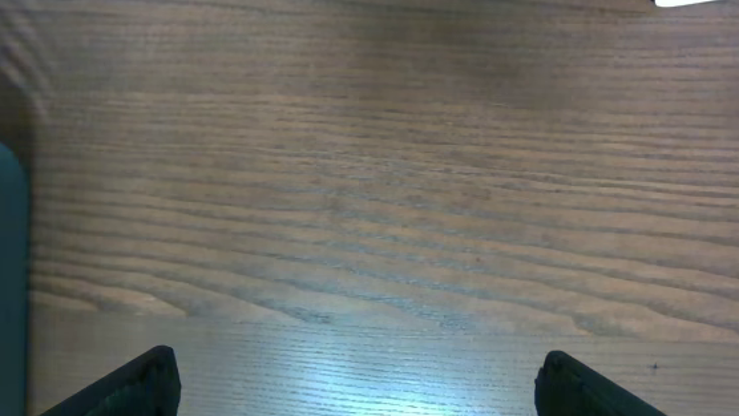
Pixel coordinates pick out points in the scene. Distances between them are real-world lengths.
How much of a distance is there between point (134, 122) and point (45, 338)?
15.5 centimetres

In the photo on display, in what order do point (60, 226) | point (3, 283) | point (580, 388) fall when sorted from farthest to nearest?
1. point (60, 226)
2. point (3, 283)
3. point (580, 388)

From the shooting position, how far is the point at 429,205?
10.34 inches

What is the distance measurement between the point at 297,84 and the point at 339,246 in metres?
0.103

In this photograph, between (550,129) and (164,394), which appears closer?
(164,394)

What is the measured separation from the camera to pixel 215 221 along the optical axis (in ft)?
0.888

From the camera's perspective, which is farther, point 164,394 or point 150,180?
point 150,180

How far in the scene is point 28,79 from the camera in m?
0.278

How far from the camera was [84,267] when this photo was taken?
0.276 m

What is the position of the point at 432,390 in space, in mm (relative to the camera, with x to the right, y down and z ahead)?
(39, 112, 263)

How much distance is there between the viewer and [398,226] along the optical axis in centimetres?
26.4

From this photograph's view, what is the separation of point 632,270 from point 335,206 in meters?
0.180

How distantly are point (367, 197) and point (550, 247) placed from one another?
0.114 meters

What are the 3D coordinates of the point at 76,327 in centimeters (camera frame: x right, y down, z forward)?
(-19.4, 7.9, 27.7)

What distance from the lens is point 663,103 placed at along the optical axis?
25.4 centimetres

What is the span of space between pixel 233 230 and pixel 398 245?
0.104m

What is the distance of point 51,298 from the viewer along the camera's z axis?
278 millimetres

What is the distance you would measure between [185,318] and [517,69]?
0.842 ft

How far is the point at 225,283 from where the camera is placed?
10.65 inches

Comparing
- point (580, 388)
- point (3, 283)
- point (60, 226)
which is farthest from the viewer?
point (60, 226)

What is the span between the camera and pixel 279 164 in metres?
0.268

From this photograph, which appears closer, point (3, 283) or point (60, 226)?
point (3, 283)

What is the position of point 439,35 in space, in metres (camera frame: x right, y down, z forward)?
(0.042, -0.103, 0.262)
